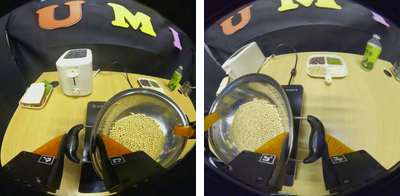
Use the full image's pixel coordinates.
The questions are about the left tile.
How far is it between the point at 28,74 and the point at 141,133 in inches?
31.74

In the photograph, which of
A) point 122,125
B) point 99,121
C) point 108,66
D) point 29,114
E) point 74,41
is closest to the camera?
point 99,121

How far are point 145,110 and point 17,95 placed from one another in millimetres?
846

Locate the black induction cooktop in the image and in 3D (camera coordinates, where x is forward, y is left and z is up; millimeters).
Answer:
(93, 108), at (231, 12, -34)

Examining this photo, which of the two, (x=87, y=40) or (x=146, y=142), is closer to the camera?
(x=146, y=142)

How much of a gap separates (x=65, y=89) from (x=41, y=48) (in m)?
0.416

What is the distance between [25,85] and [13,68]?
0.723 ft

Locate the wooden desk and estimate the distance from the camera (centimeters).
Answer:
[42,122], 24.2 centimeters

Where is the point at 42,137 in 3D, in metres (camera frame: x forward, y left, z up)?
(0.205, 0.170, -0.141)

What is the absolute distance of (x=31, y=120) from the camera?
23.8 centimetres

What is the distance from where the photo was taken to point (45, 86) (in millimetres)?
321

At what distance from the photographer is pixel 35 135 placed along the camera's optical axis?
203 millimetres

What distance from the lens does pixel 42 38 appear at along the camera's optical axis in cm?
33.3

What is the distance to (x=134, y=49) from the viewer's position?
456 millimetres

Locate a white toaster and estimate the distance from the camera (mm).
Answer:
[74,72], 254 mm

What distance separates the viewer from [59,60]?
9.53 inches

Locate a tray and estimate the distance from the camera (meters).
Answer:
[39,107], 0.270 meters

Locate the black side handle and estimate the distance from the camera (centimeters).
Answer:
(74,143), 11.1 centimeters

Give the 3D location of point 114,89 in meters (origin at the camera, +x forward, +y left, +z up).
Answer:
(0.381, -0.073, 0.042)

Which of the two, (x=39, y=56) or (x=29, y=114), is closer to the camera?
(x=29, y=114)

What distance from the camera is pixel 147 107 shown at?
210mm

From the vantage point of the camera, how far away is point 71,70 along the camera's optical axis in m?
0.247

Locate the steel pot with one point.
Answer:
[140,127]
